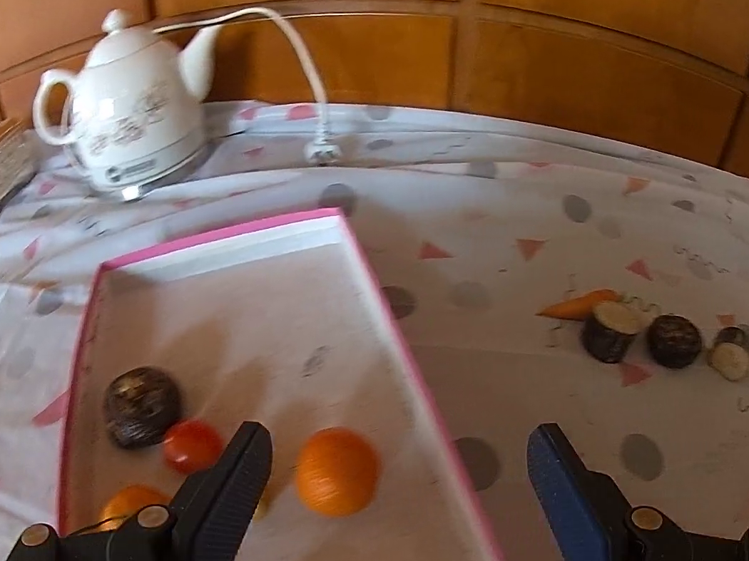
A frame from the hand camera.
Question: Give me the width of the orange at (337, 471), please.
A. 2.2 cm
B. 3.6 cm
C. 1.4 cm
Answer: B.

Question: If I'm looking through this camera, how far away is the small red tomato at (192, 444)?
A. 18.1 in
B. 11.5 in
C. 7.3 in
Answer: C.

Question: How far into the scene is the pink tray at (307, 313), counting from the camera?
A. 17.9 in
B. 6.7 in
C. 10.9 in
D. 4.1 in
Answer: C.

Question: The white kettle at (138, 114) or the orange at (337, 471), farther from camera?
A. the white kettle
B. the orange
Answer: A.

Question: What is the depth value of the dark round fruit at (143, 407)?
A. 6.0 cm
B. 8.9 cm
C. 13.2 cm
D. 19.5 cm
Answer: D.

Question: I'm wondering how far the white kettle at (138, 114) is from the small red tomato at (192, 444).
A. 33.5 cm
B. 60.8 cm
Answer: A.

